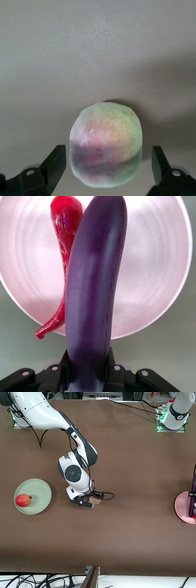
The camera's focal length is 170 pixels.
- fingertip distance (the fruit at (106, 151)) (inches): 0.9
